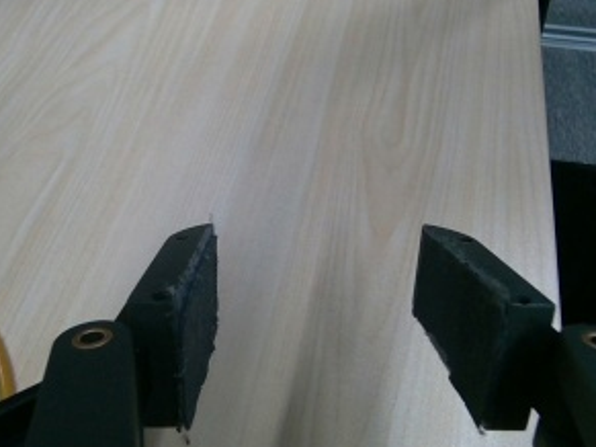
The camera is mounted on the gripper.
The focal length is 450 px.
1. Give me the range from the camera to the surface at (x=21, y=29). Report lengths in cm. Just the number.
27.4
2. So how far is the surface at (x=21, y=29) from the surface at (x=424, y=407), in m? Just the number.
0.312
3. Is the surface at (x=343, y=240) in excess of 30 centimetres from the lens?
No
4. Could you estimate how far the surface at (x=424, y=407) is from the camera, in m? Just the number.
0.155
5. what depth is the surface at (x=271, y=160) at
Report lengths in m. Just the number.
0.213
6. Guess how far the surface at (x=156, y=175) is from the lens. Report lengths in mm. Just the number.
211
